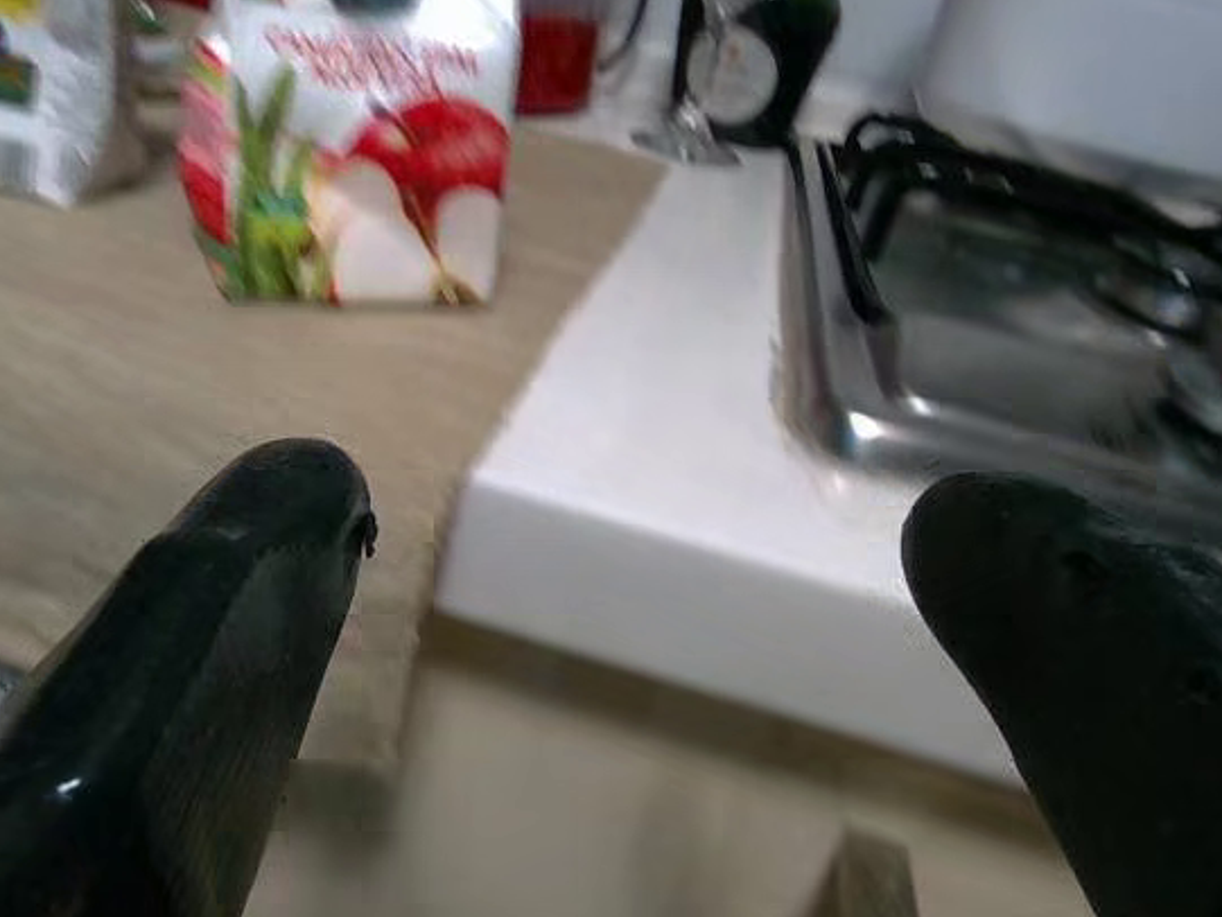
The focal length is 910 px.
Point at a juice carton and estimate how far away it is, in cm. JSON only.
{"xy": [367, 143], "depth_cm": 21.2}
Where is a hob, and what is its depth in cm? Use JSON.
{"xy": [1078, 276], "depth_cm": 35.2}
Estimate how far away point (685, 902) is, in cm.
22.4
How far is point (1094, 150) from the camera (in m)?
0.409
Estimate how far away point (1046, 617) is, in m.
0.078
